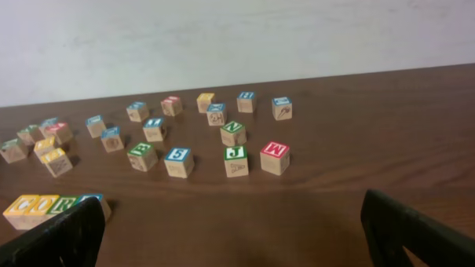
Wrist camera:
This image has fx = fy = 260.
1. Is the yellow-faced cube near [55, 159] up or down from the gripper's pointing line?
down
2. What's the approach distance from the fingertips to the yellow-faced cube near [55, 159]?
26.3 centimetres
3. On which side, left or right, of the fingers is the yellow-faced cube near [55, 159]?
left
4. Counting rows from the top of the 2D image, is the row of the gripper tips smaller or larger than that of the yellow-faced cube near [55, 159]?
larger
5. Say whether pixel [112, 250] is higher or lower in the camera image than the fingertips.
lower
